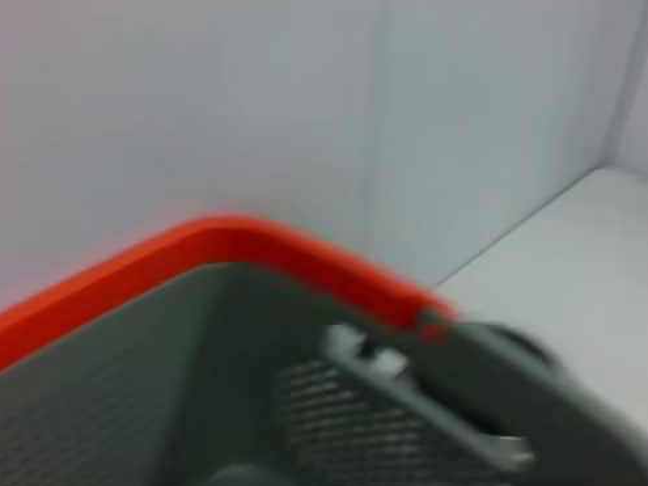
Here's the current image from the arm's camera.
> How far away does the spot at pixel column 304, row 409 sit from the point where this was shot? Tell me briefly.
I'd estimate 0.435 m.
> How far away does the spot at pixel column 496, row 17 sit from the point where this was shot? Tell me briefly.
I'd estimate 0.556 m.
> How far away does the spot at pixel column 458, row 258 sit from the point where this was shot? Tell me briefly.
I'd estimate 0.684 m.
> How far away does the spot at pixel column 346, row 478 sit from the point where this was shot? Tell me briefly.
I'd estimate 0.442 m.
> How far away does the spot at pixel column 525, row 241 sit from the point where this was shot? Tell me briefly.
I'd estimate 0.722 m.
> How far away does the spot at pixel column 45, row 160 sit from the point where this was shot? Tell me briefly.
I'd estimate 0.330 m.
> Estimate how far from the lens the spot at pixel column 361, row 59 is. Tell me briefly.
Depth: 0.462 m.
